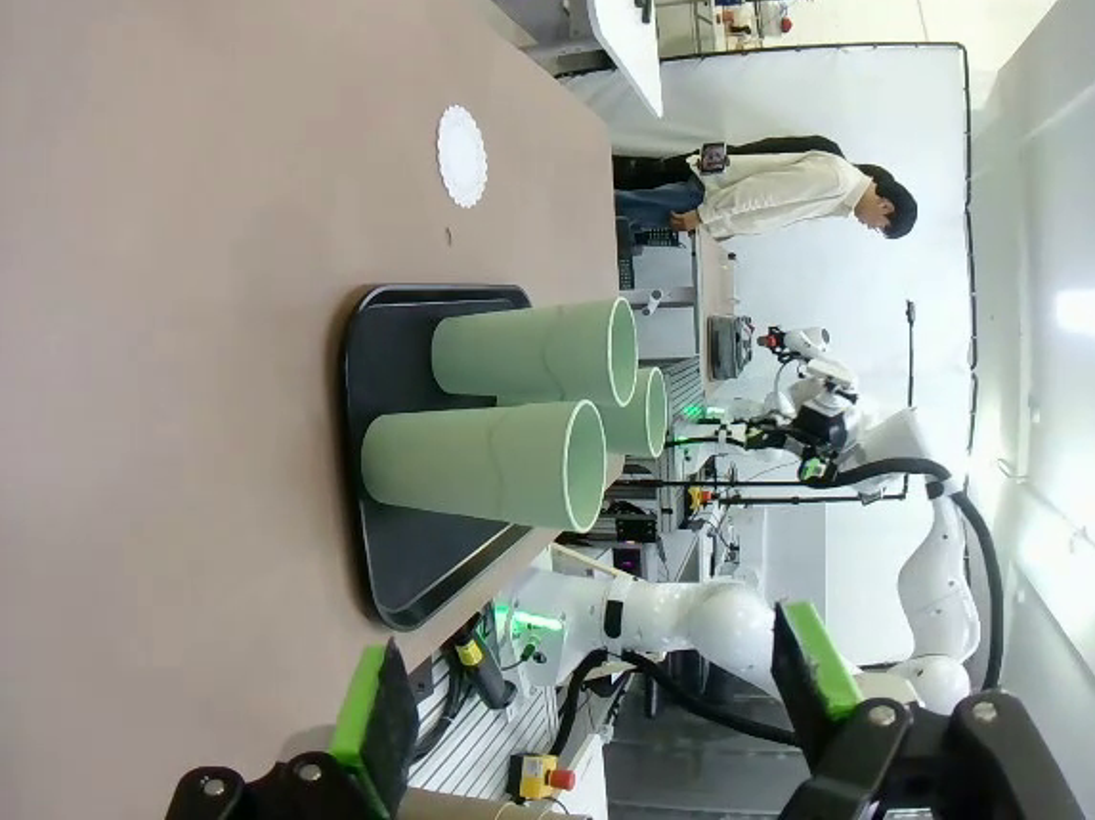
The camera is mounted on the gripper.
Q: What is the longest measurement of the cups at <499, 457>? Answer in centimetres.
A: approx. 17.1 cm
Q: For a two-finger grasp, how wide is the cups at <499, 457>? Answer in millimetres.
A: approx. 73 mm
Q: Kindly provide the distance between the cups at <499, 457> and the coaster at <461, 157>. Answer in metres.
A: approx. 0.350 m
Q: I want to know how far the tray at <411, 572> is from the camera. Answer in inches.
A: approx. 21.3 in
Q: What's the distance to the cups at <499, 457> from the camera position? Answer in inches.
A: approx. 16.4 in
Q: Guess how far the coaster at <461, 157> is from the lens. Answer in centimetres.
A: approx. 63.9 cm
